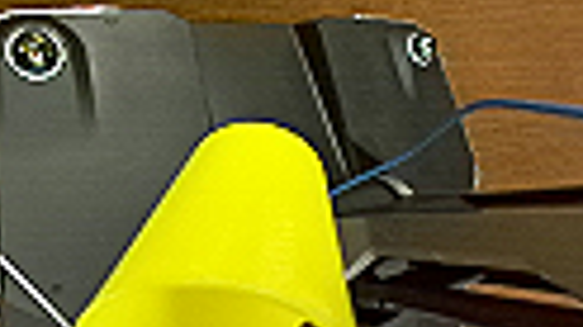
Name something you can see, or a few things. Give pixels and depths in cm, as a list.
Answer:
- yellow bowl (215,267): 10.4 cm

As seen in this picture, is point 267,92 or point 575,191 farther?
point 267,92

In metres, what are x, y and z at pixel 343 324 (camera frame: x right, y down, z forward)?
(0.012, 0.036, 0.099)

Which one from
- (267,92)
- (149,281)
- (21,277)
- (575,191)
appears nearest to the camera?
(149,281)

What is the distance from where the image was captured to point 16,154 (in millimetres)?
387

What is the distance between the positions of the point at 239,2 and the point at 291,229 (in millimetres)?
624

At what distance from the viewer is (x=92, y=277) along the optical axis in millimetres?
392

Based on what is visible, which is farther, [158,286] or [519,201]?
[519,201]

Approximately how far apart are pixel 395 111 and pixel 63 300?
488 mm

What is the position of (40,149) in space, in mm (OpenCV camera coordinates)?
(-242, -14, 398)

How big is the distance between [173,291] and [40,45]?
400 mm

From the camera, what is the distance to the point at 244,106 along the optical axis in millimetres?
567

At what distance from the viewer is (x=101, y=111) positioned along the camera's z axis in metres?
0.435

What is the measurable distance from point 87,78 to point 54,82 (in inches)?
1.27

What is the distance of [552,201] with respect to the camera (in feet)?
0.854

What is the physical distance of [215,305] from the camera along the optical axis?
141mm

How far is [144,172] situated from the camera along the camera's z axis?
438 mm

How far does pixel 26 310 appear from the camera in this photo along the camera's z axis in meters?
0.374
